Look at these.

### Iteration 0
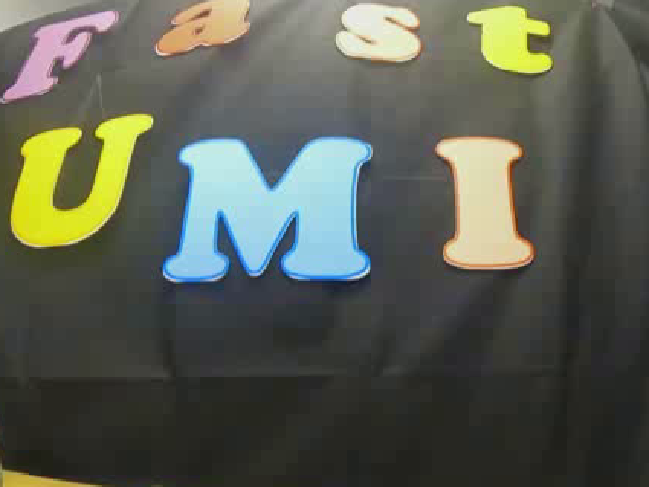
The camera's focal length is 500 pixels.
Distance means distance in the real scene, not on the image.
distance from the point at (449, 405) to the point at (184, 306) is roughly 0.478 m
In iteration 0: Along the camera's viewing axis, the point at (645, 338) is 0.704 m out.

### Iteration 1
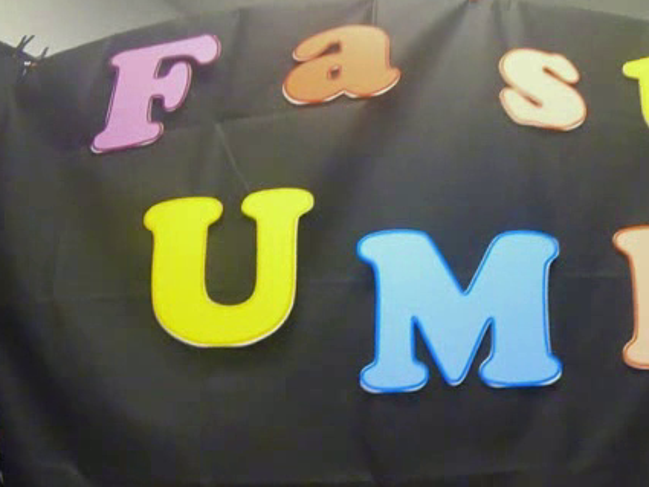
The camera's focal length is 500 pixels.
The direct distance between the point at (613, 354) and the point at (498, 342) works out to 0.211 m.

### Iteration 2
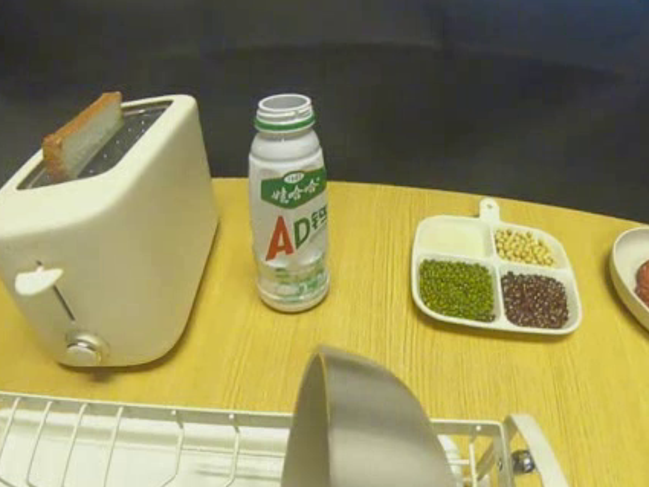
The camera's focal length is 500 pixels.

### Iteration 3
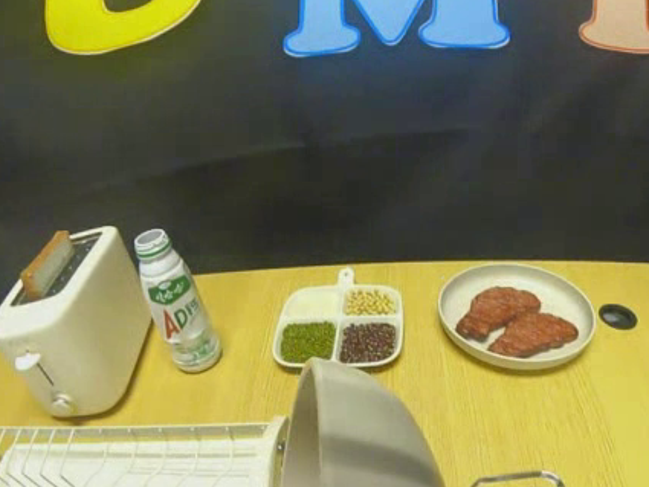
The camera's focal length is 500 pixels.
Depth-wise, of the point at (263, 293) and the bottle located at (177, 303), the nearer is the bottle located at (177, 303).
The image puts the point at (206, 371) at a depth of 0.590 m.

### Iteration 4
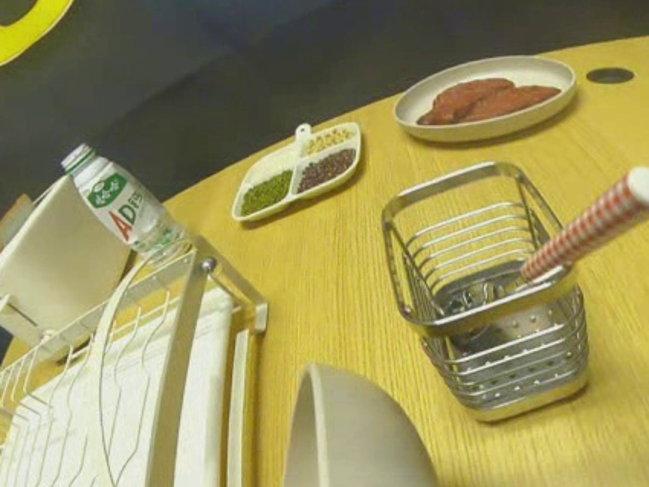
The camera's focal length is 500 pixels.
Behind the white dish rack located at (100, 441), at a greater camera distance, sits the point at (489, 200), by 0.195 m.
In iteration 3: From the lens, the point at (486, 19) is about 0.691 m away.
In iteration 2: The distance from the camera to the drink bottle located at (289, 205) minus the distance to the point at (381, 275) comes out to -0.114 m.
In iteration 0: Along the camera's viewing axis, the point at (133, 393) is 0.768 m out.
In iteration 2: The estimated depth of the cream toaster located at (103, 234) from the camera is 0.288 m.
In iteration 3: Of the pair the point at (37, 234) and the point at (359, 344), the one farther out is the point at (37, 234).
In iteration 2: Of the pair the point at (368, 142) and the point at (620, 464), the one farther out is the point at (368, 142).
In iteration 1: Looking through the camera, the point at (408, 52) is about 0.940 m away.
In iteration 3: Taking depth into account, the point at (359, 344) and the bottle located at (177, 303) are 0.220 m apart.
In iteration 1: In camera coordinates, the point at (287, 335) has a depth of 0.821 m.
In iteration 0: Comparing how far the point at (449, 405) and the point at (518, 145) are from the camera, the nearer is the point at (449, 405).
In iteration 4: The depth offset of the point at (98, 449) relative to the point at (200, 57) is -0.561 m.
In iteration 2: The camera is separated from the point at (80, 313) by 0.316 m.
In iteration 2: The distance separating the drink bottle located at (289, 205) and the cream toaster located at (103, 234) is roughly 0.126 m.
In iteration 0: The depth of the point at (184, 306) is 0.814 m.
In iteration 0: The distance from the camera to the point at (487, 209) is 0.847 m.
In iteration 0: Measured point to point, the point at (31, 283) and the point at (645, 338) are 1.113 m apart.
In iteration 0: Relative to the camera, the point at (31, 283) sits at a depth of 0.841 m.
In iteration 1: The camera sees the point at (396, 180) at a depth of 0.865 m.
